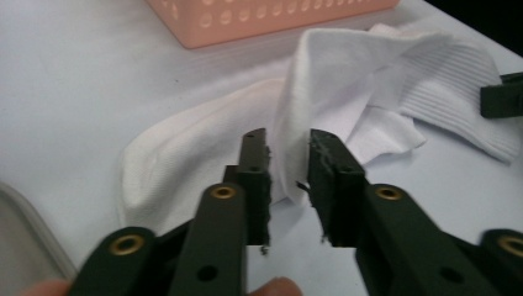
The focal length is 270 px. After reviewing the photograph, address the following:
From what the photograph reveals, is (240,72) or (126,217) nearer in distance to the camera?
(126,217)

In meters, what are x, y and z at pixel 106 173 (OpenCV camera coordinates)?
(-0.071, 0.012, 0.123)

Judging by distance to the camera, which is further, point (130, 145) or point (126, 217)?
point (130, 145)

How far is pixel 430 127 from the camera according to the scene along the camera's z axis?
0.652 feet

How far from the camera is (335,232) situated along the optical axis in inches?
3.14

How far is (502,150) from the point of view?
0.195 meters

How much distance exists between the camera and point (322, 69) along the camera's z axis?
5.65 inches

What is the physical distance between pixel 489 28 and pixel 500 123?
0.257 metres

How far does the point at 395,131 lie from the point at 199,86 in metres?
0.130

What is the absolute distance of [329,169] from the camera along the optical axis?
0.267 ft

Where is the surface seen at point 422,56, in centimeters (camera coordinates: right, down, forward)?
(11.1, -6.4, 18.4)

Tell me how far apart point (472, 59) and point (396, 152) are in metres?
0.093

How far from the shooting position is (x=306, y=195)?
0.429ft

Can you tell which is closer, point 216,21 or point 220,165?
point 220,165

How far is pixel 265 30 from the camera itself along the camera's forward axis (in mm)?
210

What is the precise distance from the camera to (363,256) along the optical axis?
0.073 metres

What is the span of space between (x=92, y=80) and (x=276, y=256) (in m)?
0.138
